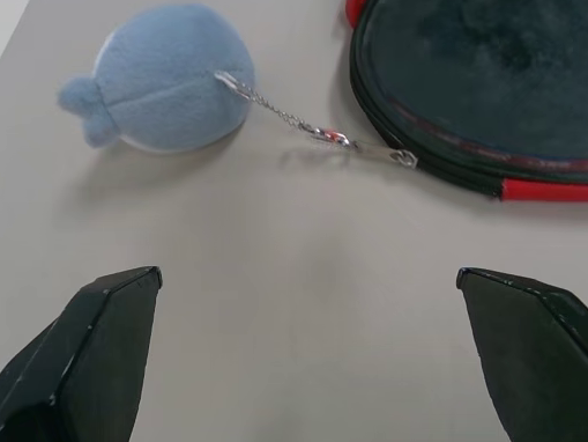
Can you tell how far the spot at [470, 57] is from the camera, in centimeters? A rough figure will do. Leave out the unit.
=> 23
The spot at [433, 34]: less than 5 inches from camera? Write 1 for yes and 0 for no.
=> 0
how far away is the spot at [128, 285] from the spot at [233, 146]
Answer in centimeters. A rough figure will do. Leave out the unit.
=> 18
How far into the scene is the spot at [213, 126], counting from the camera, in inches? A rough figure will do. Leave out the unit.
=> 9
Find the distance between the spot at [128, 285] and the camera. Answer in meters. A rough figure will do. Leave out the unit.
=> 0.08
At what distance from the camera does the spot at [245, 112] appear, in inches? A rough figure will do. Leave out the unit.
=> 10
